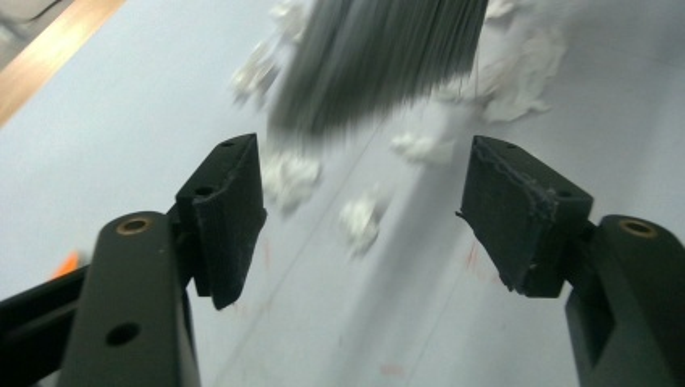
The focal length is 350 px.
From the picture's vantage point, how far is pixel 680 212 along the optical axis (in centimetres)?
20.2

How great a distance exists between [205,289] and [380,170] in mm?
169

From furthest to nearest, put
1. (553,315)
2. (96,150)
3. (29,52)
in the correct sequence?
(29,52), (96,150), (553,315)

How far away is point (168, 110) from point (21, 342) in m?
0.256

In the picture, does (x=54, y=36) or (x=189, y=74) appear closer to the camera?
(x=189, y=74)

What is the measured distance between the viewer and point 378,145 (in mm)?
247

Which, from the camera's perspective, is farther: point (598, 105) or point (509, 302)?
point (598, 105)

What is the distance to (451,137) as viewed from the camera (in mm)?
240

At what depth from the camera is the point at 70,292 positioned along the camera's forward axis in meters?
0.074

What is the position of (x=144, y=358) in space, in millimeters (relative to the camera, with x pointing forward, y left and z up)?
(50, 29, -24)

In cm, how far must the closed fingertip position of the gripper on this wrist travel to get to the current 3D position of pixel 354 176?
13.3

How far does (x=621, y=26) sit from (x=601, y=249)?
27.1 cm

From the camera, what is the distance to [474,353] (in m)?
0.191

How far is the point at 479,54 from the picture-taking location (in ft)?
0.860

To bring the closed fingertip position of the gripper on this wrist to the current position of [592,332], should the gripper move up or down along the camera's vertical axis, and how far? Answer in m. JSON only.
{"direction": "down", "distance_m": 0.033}

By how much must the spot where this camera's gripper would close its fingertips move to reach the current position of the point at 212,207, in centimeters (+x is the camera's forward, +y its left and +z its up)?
(-2.7, 3.5, -0.8)

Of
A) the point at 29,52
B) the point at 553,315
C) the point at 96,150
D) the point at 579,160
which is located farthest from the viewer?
the point at 29,52

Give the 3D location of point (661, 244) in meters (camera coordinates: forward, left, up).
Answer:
(0.068, -0.063, -0.010)

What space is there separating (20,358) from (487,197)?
0.364 feet

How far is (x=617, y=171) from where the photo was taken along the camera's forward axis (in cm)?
21.5

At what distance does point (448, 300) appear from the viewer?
203mm

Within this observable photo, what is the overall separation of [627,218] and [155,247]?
0.100 metres

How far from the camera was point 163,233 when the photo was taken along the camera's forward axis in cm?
7.7

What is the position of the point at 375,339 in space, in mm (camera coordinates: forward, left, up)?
(201, -19, -84)

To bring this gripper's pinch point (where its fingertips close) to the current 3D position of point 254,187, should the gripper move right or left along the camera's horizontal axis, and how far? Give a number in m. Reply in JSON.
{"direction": "left", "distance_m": 0.033}

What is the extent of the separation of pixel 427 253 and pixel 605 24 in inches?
8.58

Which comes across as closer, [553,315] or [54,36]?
[553,315]
